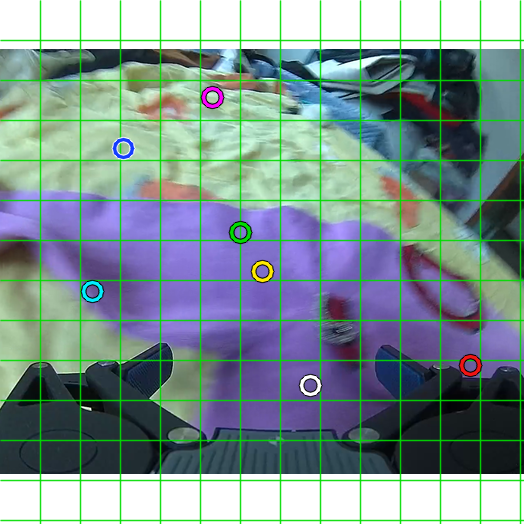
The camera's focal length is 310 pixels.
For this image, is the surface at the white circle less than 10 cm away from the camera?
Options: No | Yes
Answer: No
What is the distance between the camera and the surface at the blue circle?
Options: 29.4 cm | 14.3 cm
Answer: 29.4 cm
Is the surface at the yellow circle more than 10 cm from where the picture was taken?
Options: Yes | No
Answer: Yes
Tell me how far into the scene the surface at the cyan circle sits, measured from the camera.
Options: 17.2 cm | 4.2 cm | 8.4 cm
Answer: 17.2 cm
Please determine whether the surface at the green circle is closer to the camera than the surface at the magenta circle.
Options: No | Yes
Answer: Yes
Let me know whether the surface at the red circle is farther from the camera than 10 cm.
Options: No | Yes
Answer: Yes
